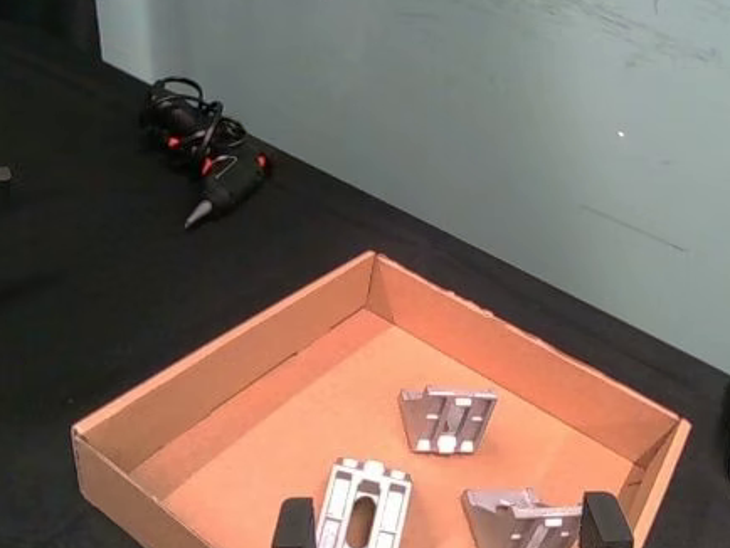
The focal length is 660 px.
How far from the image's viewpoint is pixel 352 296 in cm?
39.9

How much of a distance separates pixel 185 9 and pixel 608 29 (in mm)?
632

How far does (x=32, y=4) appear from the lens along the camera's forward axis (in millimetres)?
891

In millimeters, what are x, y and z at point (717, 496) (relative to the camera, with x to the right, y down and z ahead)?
(186, 118, 336)

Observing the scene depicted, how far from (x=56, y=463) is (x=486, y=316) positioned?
0.733 ft

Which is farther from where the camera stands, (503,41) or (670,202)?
(503,41)

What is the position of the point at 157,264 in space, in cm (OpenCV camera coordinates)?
(-12.9, -0.6, 42.0)

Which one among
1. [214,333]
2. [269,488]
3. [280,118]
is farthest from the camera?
[280,118]

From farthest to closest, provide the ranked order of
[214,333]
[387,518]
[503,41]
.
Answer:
[503,41] → [214,333] → [387,518]

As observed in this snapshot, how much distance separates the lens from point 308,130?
0.940 metres

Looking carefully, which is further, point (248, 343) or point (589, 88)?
point (589, 88)

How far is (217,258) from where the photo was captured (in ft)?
1.439

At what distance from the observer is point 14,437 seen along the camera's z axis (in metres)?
0.297

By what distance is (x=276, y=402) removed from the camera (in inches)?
13.31

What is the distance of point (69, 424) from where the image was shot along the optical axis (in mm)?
308

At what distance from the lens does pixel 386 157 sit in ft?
2.867

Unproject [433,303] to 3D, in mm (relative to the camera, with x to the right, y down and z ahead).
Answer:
(40, 17, 386)

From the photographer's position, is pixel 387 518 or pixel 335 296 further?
pixel 335 296

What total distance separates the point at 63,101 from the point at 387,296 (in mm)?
370

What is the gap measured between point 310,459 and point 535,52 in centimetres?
54.6

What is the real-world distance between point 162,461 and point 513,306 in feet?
0.828

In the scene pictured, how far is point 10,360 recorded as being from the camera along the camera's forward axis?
0.334 m

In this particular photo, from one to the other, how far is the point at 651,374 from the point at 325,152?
2.032ft
